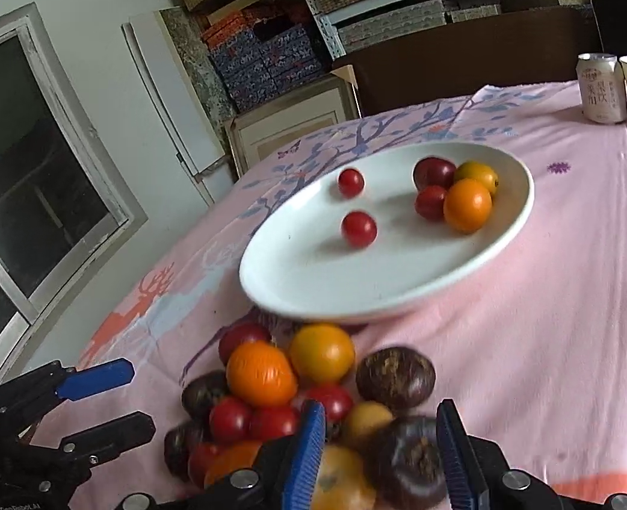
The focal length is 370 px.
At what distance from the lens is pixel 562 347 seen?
15.8 cm

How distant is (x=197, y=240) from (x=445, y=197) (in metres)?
0.401

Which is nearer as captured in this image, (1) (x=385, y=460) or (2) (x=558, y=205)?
(1) (x=385, y=460)

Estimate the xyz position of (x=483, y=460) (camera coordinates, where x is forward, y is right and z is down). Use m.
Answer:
(0.074, 0.041, 0.050)

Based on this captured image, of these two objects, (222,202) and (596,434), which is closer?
(596,434)

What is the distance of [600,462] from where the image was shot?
10.0cm

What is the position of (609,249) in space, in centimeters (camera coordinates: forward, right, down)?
(19.1, 19.5, -1.2)

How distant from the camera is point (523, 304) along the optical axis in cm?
19.5

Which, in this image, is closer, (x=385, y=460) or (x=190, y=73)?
(x=385, y=460)

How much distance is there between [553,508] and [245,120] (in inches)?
66.96

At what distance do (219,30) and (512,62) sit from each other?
49.95 inches

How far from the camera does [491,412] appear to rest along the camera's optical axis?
0.151 metres

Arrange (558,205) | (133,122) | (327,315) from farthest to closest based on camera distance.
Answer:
(133,122)
(558,205)
(327,315)

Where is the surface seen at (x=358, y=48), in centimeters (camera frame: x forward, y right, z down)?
(125.0, 13.1, -79.2)

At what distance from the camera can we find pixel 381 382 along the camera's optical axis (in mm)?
176

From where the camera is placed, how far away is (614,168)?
0.260 metres

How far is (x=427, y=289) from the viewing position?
0.638ft

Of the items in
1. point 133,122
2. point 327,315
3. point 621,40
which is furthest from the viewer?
point 133,122

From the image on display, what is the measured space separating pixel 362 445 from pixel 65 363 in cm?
129.9

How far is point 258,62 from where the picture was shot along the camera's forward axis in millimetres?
1507

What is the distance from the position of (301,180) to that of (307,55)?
108.9cm

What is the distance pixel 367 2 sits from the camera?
1088mm

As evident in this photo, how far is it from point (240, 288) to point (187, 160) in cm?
135.3
